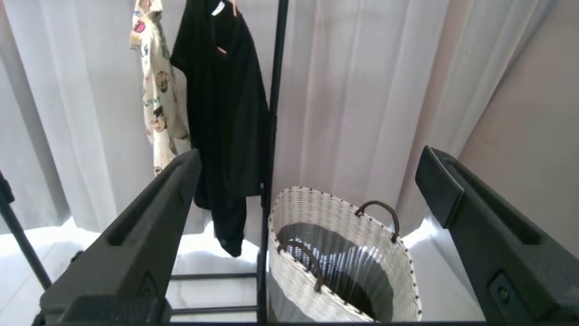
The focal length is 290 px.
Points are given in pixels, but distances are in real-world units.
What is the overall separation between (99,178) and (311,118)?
34.13 inches

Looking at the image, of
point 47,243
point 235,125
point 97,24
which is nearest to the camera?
point 235,125

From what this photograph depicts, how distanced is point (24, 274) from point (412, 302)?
54.30 inches

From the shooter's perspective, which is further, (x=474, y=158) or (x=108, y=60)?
(x=474, y=158)

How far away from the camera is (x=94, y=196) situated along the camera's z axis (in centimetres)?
118.7

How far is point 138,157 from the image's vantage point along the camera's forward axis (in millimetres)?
1120

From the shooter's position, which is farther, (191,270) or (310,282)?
(191,270)

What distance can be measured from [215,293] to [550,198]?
1.281 meters

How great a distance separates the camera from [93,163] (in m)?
1.112

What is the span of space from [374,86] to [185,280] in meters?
1.052

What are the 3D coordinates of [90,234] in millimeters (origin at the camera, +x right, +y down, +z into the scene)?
(-854, 318, 1261)

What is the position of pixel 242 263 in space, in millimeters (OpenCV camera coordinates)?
(-192, 440, 1272)

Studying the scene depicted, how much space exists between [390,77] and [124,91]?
0.909 meters

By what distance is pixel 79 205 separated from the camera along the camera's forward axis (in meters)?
1.216

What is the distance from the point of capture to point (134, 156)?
1.116 m

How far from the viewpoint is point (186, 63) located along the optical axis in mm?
657

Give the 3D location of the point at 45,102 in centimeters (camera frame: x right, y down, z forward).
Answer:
(-82.8, -20.3, 99.2)

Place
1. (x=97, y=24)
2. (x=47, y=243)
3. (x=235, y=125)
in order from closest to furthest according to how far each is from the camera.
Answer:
(x=235, y=125)
(x=97, y=24)
(x=47, y=243)

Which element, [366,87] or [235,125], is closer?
[235,125]

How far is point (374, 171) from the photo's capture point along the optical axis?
1.217 metres

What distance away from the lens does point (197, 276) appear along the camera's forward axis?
120.2 cm

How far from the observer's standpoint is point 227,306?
44.13 inches

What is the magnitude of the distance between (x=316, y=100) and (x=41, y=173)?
43.66 inches
